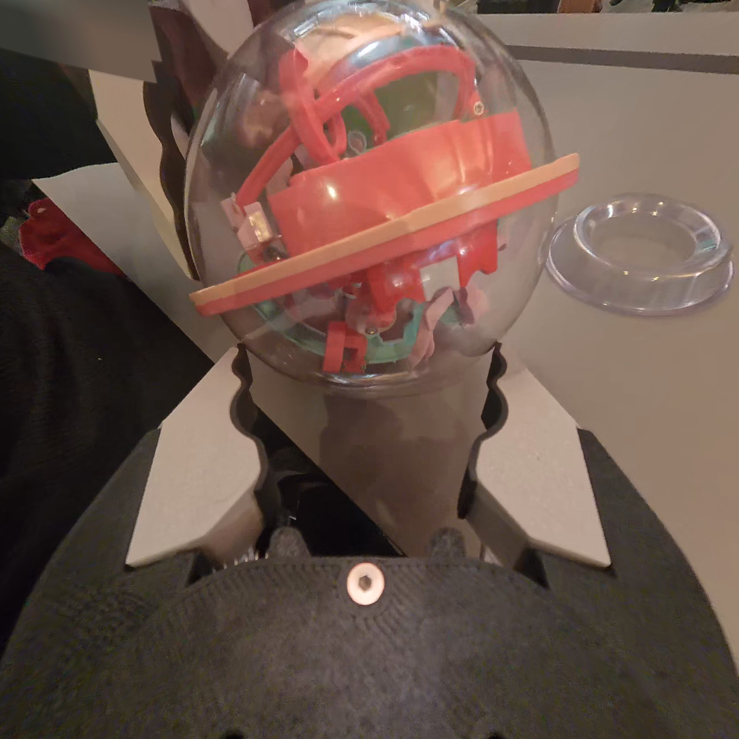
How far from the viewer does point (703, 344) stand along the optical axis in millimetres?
180

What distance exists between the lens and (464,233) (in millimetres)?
80

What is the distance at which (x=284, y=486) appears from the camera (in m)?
0.179

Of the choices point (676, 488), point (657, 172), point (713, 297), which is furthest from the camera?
point (657, 172)

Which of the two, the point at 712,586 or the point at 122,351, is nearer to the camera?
the point at 712,586

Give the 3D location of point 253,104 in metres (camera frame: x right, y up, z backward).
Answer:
(-0.033, 0.075, -0.088)

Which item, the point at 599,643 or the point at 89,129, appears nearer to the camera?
the point at 599,643

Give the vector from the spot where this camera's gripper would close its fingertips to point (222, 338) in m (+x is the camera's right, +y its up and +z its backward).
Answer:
(-0.118, 0.010, -0.095)

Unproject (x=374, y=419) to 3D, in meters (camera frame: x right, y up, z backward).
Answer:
(0.003, -0.031, -0.190)

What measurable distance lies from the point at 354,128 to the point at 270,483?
9.5 cm

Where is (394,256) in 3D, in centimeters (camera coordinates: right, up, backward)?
(0.6, 2.7, -7.5)

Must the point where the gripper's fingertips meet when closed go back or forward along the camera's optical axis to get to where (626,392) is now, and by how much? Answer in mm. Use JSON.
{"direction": "forward", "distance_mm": 20}

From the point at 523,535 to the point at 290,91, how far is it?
12.1 centimetres

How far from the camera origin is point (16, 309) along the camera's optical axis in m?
0.174

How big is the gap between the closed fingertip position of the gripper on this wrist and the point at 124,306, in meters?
0.259

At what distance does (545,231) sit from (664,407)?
13.6 cm

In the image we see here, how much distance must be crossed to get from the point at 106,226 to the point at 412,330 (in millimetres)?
467

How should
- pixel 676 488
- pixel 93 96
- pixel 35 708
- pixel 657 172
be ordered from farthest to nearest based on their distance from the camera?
pixel 657 172, pixel 676 488, pixel 93 96, pixel 35 708

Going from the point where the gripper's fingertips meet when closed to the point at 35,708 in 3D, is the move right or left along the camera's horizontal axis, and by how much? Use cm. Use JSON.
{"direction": "left", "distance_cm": 4.4}

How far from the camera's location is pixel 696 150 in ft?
0.889

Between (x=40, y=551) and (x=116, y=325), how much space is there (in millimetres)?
166

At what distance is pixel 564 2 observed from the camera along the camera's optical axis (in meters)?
1.896

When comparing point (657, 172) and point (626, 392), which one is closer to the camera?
point (626, 392)

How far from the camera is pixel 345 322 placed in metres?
0.095

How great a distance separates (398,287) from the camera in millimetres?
86

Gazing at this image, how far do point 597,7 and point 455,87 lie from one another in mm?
3120

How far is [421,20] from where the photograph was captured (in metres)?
0.086
